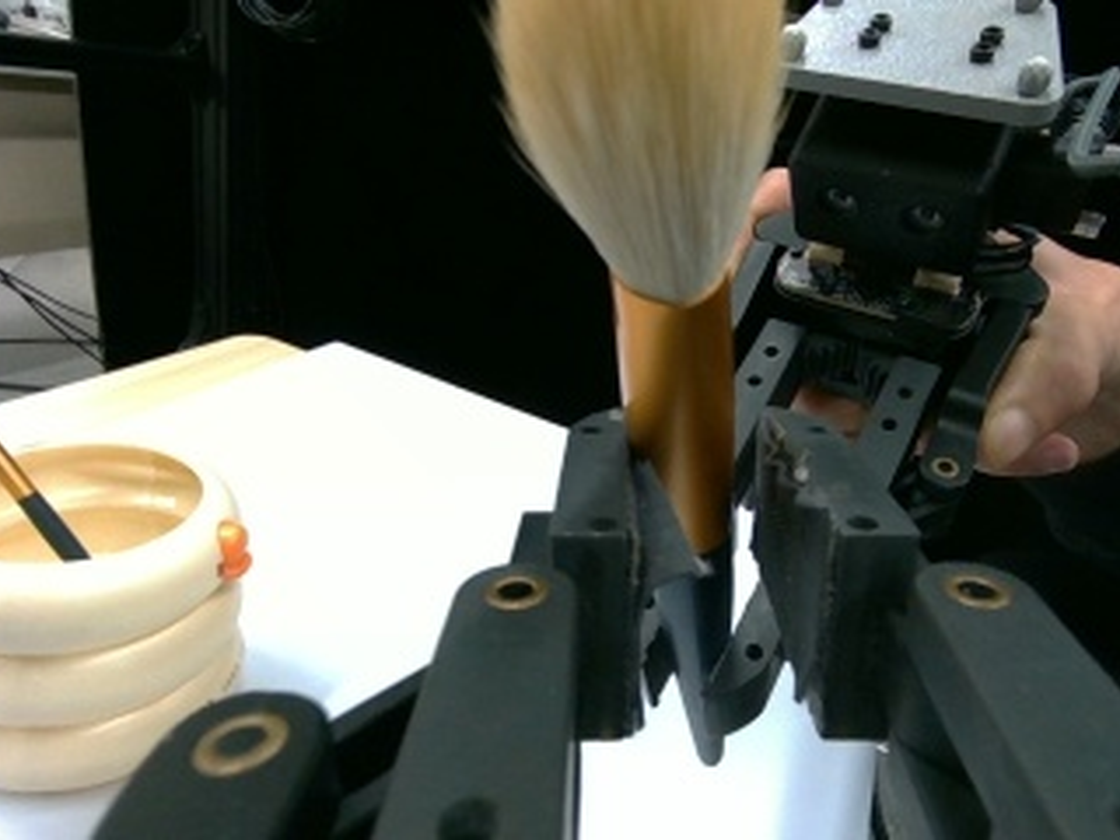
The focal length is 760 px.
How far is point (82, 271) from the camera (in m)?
1.610
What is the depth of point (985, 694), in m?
0.056
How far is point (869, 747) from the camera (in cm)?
37.9
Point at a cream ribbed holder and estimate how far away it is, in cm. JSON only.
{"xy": [68, 656], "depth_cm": 24.7}
